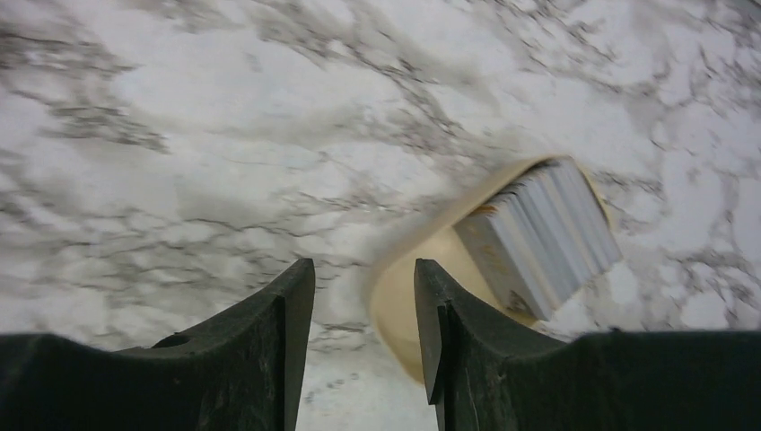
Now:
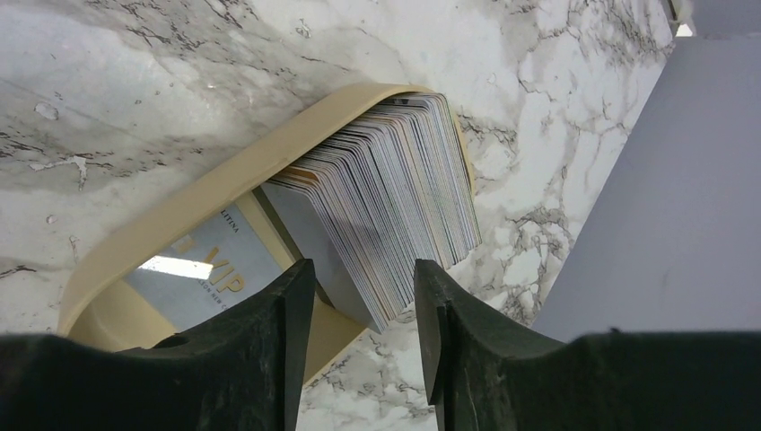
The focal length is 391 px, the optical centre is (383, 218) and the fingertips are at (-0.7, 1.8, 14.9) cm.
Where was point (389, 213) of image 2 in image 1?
[544, 232]
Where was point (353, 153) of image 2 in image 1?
[516, 194]
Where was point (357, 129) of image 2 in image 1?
[519, 181]
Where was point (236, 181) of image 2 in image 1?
[451, 217]
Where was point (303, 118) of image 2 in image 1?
[488, 180]
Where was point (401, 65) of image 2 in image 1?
[551, 143]
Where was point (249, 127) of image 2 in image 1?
[460, 188]
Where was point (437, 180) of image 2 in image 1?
[574, 209]
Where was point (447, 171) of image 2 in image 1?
[580, 203]
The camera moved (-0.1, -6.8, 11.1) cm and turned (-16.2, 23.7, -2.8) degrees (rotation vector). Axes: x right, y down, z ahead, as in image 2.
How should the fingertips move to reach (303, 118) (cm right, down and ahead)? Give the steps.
In image 1: (488, 180)
Lens distortion: small
Without the rotation = (488, 180) rotated by (16.2, -23.7, 2.8) degrees = (329, 64)
Shift in y = 64 - 118 = -54 px
Pixels from centre = 64 - 218 = -154 px
Depth = (focal length · move down - pixels from centre · move ahead) / shift = (391 · (-6.8) - (-154) · 11.1) / (-54) = (-2658.8 - (-1709.4)) / (-54) = -949.4 / (-54) = 17.6 cm
Right of the camera = (x - centre x) · depth / focal length = (303 - 383) · 17.6 / 391 = -3.6 cm
Down from the camera = (y - centre y) · depth / focal length = (118 - 218) · 17.6 / 391 = -4.5 cm
Offset = (right, down, depth) - fingertips = (-3.6, -4.5, 17.6) - (-0.7, 1.8, 14.9) = (-2.9, -6.3, 2.7) cm
If I closed now, would that point be between the fingertips? no
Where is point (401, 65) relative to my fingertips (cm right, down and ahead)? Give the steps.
In image 1: (551, 143)
Lens distortion: small
Without the rotation = (551, 143) rotated by (16.2, -23.7, 2.8) degrees = (392, 35)
Shift in y = 35 - 65 = -30 px
Pixels from centre = 35 - 218 = -183 px
Depth = (focal length · move down - pixels from centre · move ahead) / shift = (391 · (-6.8) - (-183) · 11.1) / (-30) = (-2658.8 - (-2031.3)) / (-30) = -627.5 / (-30) = 20.9 cm
Right of the camera = (x - centre x) · depth / focal length = (401 - 383) · 20.9 / 391 = 1.0 cm
Down from the camera = (y - centre y) · depth / focal length = (65 - 218) · 20.9 / 391 = -8.2 cm
Offset = (right, down, depth) - fingertips = (1.0, -8.2, 20.9) - (-0.7, 1.8, 14.9) = (1.7, -10.0, 6.0) cm
If I closed now, would that point be between the fingertips? no
